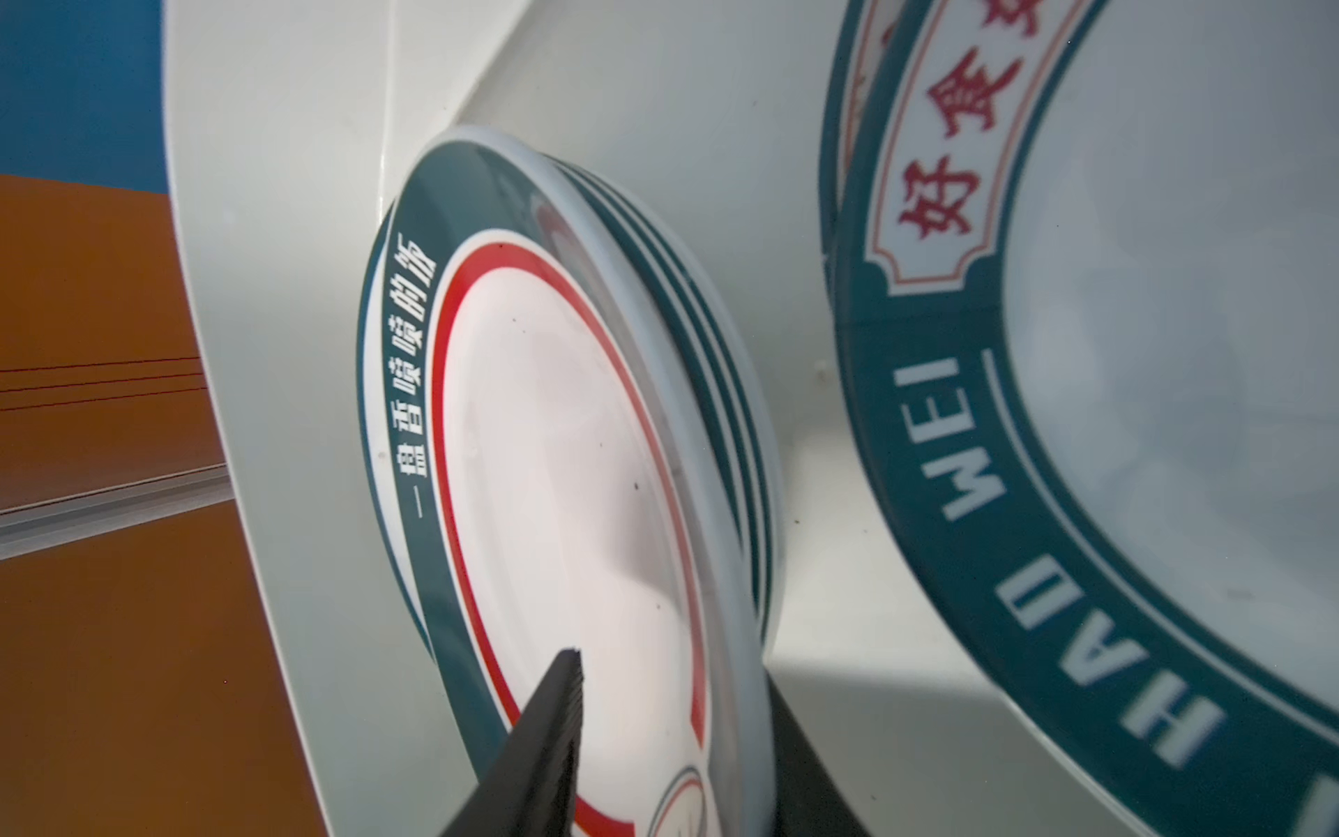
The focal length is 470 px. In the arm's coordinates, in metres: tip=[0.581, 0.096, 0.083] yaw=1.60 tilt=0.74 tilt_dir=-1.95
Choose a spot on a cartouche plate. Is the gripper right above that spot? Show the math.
Cartouche plate: pixel (1160, 326)
Spot straight below the gripper: (777, 556)
Gap right in the picture ≈ 0.068 m
Gap up in the picture ≈ 0.065 m
Picture right, in the arm's axes = (cos(yaw), sin(yaw)) = (cos(1.60), sin(1.60)) = (-0.029, 1.000)
Picture up, in the arm's axes = (-sin(yaw), cos(yaw)) = (-1.000, -0.029)
Move = gap right × picture right + gap up × picture up = 0.068 × (-0.029, 1.000) + 0.065 × (-1.000, -0.029) = (-0.067, 0.066) m
Target = tip + move = (0.581, 0.096) + (-0.067, 0.066) = (0.514, 0.162) m
Distance to move = √((-0.067)² + 0.066²) = 0.094 m
Lined up (within 0.02 m)? 0.094 ≥ 0.02, so no
